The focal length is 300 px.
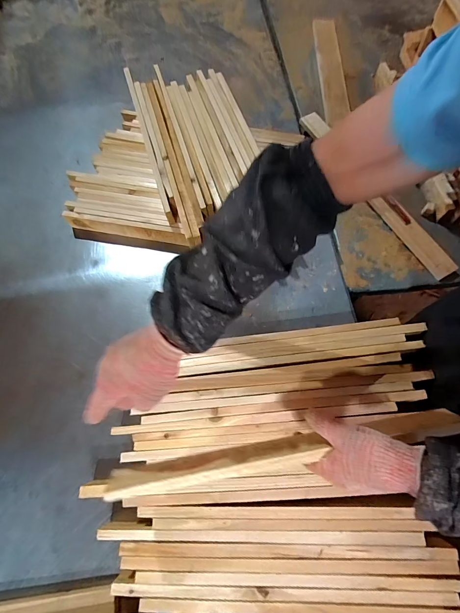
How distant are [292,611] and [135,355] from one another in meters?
0.433

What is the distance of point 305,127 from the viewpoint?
81.0cm

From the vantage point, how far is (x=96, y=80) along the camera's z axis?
3.064ft

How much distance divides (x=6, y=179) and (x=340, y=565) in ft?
3.689

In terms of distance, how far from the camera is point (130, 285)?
68.3cm

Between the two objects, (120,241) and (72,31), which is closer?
(120,241)

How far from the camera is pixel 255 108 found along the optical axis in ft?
2.855

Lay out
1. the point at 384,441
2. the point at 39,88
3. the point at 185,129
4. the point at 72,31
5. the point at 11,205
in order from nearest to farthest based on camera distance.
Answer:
the point at 384,441 < the point at 185,129 < the point at 11,205 < the point at 39,88 < the point at 72,31

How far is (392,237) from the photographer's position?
68.5cm

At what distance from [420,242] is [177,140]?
23.63 inches

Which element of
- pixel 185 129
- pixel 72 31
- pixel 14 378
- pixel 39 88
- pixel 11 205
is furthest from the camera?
pixel 72 31

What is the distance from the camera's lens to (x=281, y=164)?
10.89 inches

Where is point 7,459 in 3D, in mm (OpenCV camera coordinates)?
(-414, 284, 561)

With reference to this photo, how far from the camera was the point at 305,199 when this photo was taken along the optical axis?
283 millimetres

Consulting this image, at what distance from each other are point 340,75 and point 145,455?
1.145 metres

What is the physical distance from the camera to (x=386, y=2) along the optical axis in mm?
1066

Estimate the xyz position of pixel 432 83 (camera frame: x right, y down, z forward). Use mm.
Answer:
(130, -143, 194)

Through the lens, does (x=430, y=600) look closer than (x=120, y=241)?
Yes

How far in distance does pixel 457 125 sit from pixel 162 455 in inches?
21.81

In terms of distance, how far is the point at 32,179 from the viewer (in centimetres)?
81.5

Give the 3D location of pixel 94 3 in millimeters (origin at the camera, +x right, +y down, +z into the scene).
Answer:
(-481, -1080, 1076)

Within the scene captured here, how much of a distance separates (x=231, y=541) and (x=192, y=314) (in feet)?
1.244

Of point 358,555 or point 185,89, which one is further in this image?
point 185,89
